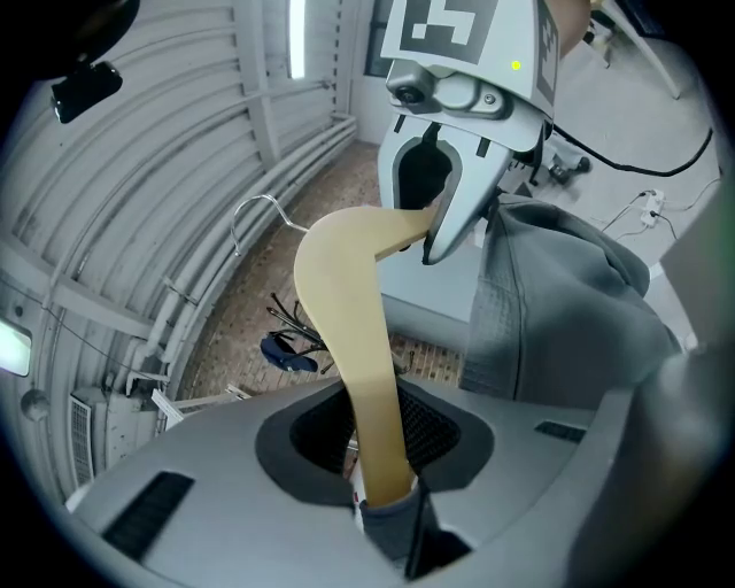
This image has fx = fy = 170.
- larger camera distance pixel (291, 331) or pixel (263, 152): pixel (263, 152)
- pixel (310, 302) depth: 9 cm
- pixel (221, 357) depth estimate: 104 cm
